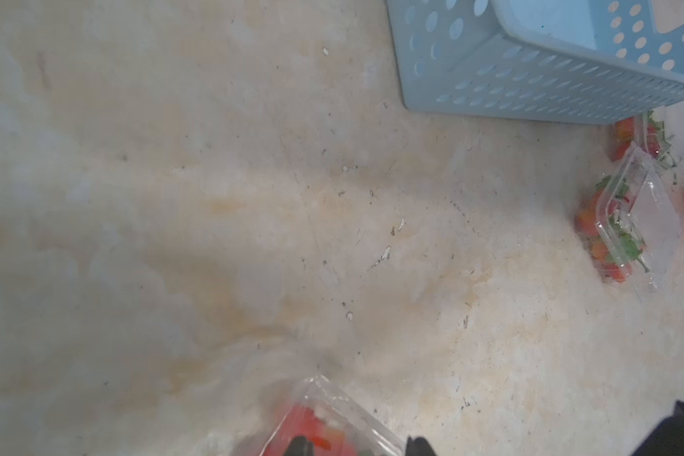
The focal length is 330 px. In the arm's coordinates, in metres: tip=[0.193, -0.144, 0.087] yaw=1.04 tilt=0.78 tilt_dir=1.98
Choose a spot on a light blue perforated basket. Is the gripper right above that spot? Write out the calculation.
Light blue perforated basket: at (524, 30)
Spot straight below the gripper: (268, 386)
Error right in the image ~ 0.085 m
Error up in the image ~ 0.147 m
Image right, in the arm's axes = (cos(yaw), sin(yaw)) = (cos(1.04), sin(1.04)) = (0.506, 0.862)
Image up, in the arm's axes = (-sin(yaw), cos(yaw)) = (-0.862, 0.506)
Move = error right * image right + error up * image up = 0.085 * (0.506, 0.862) + 0.147 * (-0.862, 0.506) = (-0.084, 0.148) m
Goal = tip + move = (0.193, -0.144) + (-0.084, 0.148) = (0.109, 0.004) m
Distance to move = sqrt((-0.084)**2 + 0.148**2) = 0.170 m
Lined up (within 0.02 m)? 0.170 >= 0.02, so no
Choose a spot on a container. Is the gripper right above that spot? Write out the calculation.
Container: at (613, 224)
Spot straight below the gripper: (268, 386)
Error right in the image ~ 0.292 m
Error up in the image ~ 0.097 m
Image right, in the arm's axes = (cos(yaw), sin(yaw)) = (cos(1.04), sin(1.04)) = (0.506, 0.862)
Image up, in the arm's axes = (-sin(yaw), cos(yaw)) = (-0.862, 0.506)
Move = error right * image right + error up * image up = 0.292 * (0.506, 0.862) + 0.097 * (-0.862, 0.506) = (0.064, 0.301) m
Goal = tip + move = (0.193, -0.144) + (0.064, 0.301) = (0.257, 0.157) m
Distance to move = sqrt(0.064**2 + 0.301**2) = 0.308 m
Lined up (within 0.02 m)? 0.308 >= 0.02, so no
